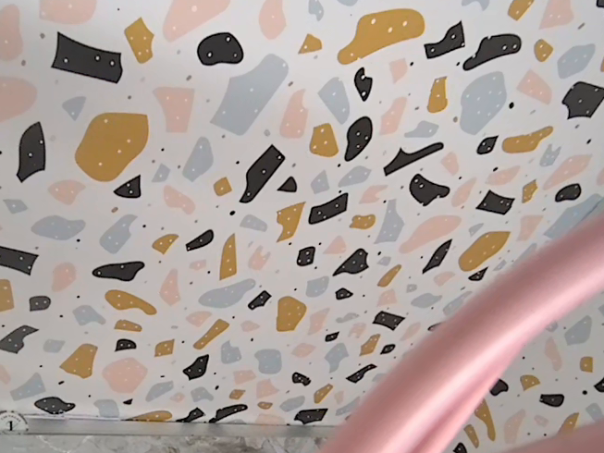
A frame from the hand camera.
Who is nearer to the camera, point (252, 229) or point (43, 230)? Point (43, 230).
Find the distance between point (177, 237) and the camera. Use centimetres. ~60.2 cm.
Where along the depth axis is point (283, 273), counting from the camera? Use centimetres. ~70.1 cm.
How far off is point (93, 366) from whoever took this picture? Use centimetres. ~66.1 cm.
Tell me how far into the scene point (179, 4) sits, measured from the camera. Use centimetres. ~46.8 cm.
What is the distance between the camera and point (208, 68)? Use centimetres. ~50.9 cm.
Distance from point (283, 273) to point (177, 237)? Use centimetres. ~14.6 cm.
